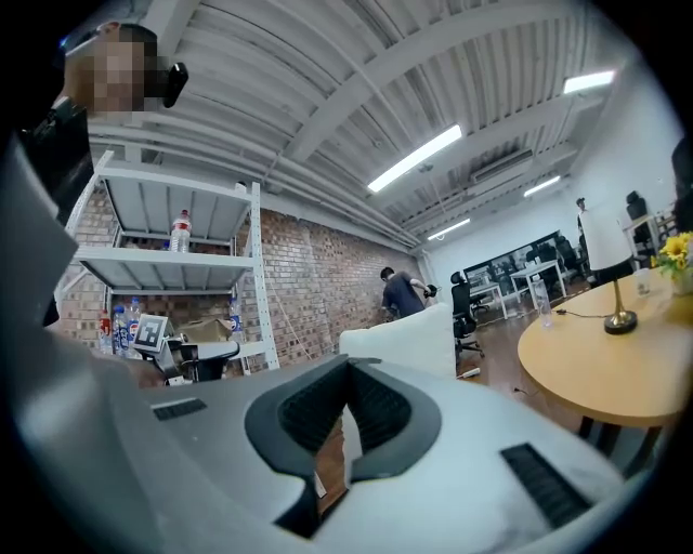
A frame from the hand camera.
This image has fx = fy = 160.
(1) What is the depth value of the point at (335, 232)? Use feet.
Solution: 8.3 ft
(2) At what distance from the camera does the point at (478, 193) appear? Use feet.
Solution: 8.8 ft
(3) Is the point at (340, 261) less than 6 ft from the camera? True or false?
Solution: false
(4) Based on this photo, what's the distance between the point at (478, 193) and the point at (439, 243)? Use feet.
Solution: 6.0 ft
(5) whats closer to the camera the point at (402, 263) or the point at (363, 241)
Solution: the point at (363, 241)
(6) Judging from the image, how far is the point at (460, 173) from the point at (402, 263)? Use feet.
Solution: 8.4 ft
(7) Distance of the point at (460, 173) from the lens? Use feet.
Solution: 8.2 ft
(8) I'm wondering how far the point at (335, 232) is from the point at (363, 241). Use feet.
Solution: 2.5 ft
